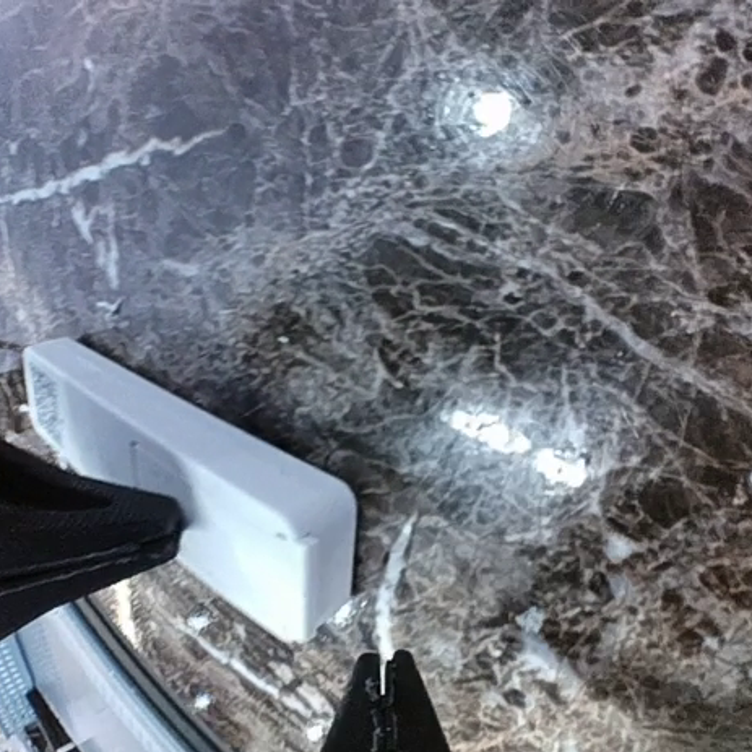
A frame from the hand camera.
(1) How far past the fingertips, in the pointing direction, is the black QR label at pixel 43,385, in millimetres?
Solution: Roughly 91 millimetres.
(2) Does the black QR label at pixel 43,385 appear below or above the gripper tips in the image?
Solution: Above.
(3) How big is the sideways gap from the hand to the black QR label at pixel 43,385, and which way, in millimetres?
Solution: Left 119 millimetres.
